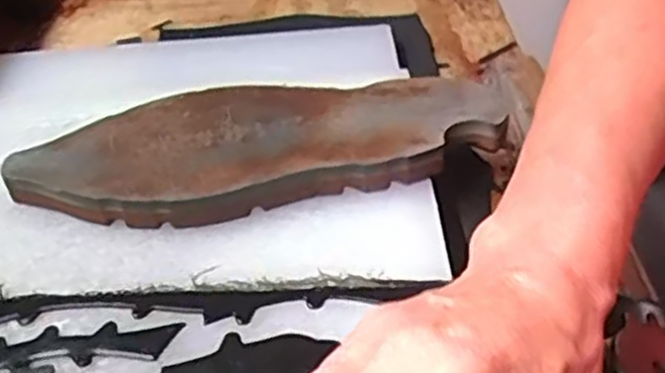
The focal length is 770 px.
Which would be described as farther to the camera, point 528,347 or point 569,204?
point 569,204

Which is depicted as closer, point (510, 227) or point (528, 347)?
point (528, 347)

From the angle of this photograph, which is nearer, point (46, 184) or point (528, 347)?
point (528, 347)

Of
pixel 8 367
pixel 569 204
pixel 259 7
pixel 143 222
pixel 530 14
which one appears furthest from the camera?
pixel 530 14

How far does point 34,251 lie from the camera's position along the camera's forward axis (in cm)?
43.0

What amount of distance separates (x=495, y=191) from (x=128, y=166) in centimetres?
24.2

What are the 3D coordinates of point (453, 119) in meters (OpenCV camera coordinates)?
(0.074, -0.041, 0.469)

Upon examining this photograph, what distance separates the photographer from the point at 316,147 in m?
0.452

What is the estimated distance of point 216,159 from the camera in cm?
44.9

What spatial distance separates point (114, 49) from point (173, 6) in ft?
0.381

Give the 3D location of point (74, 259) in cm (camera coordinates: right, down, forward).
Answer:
(-14.1, 4.0, 42.1)

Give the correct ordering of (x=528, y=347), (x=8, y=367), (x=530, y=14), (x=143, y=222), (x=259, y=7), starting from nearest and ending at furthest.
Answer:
(x=528, y=347) < (x=8, y=367) < (x=143, y=222) < (x=259, y=7) < (x=530, y=14)

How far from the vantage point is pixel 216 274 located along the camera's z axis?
0.403 metres

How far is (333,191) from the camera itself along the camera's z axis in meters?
0.447

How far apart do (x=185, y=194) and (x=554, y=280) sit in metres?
0.218

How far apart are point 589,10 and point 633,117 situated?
0.070m

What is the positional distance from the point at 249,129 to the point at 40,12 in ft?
1.291

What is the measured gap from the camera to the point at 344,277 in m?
0.399

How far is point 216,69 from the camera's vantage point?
0.606 metres

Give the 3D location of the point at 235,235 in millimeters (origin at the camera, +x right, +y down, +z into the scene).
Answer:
(-54, 27, 432)

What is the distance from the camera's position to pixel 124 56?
0.629m

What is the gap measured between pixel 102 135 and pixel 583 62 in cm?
28.5

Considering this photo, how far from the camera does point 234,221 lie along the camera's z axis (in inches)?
17.21
